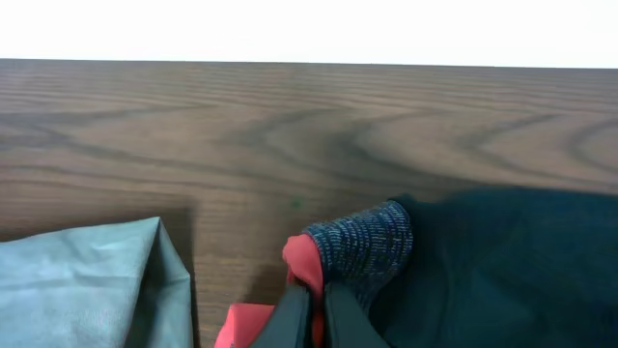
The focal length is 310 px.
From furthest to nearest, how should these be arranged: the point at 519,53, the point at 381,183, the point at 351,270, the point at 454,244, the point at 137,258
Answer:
the point at 519,53, the point at 381,183, the point at 454,244, the point at 137,258, the point at 351,270

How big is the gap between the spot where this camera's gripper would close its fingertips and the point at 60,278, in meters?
0.149

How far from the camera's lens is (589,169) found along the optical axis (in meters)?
0.273

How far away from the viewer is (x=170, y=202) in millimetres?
259

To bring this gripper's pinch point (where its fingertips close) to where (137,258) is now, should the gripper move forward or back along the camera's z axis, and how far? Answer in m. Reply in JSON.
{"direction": "forward", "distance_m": 0.081}

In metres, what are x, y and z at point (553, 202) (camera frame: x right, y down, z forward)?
(0.198, 0.023, 0.254)

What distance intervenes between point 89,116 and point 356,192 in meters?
0.273

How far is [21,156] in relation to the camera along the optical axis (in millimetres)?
284

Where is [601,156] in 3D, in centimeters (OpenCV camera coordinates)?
(26.1, -1.7, 28.0)

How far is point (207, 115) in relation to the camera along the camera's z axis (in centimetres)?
30.9

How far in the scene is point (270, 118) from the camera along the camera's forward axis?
12.07 inches

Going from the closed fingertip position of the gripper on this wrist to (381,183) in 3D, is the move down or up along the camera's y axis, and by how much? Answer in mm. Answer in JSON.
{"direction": "up", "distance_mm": 27}

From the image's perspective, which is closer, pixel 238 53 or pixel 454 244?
pixel 454 244

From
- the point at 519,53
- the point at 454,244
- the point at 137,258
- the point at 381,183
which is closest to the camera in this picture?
the point at 137,258

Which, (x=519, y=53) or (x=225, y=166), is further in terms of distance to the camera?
(x=519, y=53)

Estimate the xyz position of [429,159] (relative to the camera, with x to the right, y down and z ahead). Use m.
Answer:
(0.105, -0.014, 0.280)

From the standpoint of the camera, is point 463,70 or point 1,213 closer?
point 1,213

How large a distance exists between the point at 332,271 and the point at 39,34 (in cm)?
41.9

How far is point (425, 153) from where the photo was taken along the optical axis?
284mm

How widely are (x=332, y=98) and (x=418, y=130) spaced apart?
91 millimetres

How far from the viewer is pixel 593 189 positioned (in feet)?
0.863

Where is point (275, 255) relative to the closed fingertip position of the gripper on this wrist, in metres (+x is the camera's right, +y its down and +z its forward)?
(-0.026, 0.027, 0.140)

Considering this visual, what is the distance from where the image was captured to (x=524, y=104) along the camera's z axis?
313 mm

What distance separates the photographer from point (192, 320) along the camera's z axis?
213 mm

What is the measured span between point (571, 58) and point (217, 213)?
0.391 m

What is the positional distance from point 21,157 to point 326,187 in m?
0.280

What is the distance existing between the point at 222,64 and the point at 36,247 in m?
0.247
